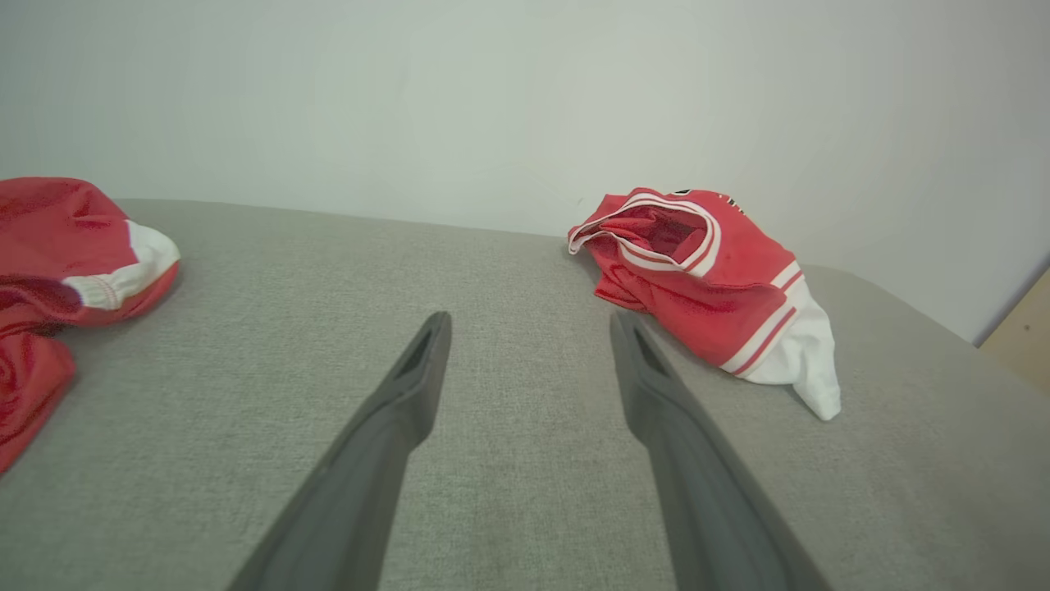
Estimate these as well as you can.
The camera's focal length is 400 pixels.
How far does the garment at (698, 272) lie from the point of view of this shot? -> 280 mm.
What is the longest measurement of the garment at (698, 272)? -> 238 mm.
